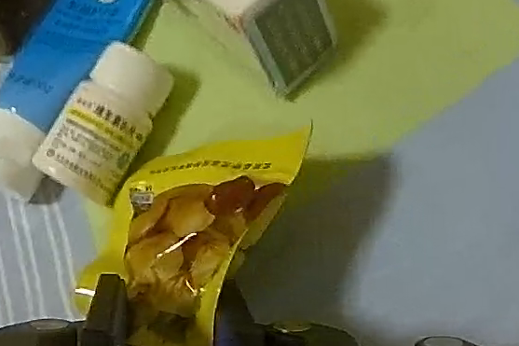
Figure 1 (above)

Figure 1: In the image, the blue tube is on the left.
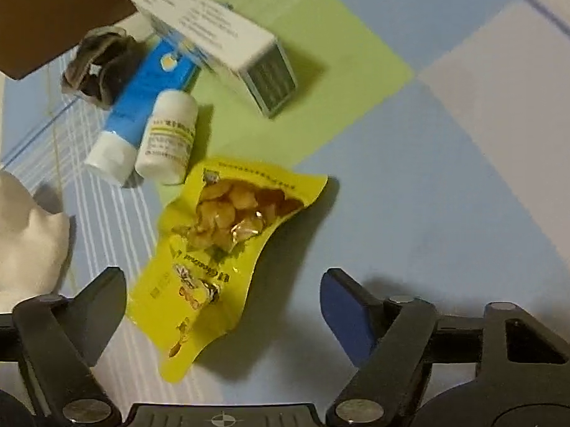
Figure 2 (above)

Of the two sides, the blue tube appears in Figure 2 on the left.
